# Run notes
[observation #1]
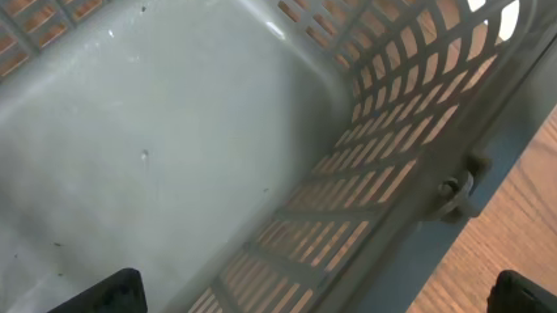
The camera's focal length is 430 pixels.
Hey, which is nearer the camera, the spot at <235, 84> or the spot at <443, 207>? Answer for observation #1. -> Pretty sure it's the spot at <443, 207>.
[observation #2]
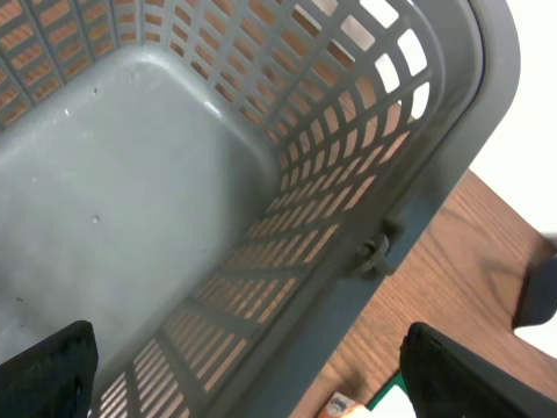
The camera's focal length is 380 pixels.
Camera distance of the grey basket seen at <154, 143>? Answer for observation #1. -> That's 37.5cm.
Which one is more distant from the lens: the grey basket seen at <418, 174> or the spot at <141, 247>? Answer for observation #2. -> The spot at <141, 247> is farther.
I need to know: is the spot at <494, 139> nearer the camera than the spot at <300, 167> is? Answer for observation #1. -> yep
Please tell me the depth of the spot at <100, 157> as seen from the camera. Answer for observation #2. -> It's roughly 35.9cm from the lens.
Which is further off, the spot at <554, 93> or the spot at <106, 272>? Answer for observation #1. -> I think the spot at <106, 272>.
